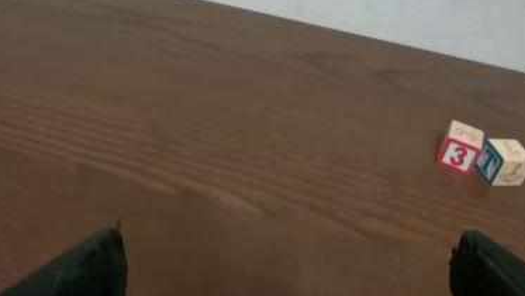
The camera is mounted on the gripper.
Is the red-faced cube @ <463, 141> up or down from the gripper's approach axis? Move the gripper down.
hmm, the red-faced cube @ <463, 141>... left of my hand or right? right
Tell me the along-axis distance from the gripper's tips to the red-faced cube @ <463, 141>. Roughly 26.3 centimeters ahead of the tips.
